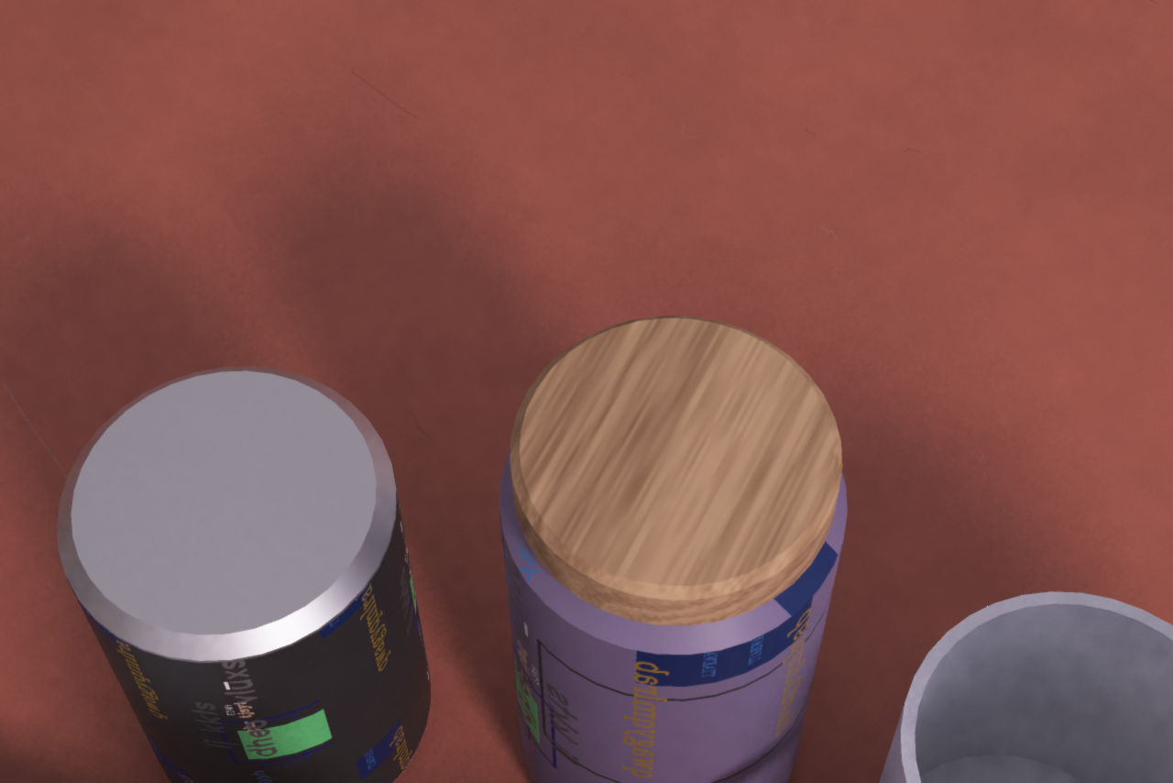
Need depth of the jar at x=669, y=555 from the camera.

369 millimeters

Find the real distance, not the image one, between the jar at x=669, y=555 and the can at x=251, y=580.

94 millimeters

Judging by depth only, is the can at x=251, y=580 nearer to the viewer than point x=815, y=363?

Yes

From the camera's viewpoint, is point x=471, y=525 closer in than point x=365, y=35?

Yes

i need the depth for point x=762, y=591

372 millimeters

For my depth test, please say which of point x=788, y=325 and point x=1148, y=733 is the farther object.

Point x=788, y=325

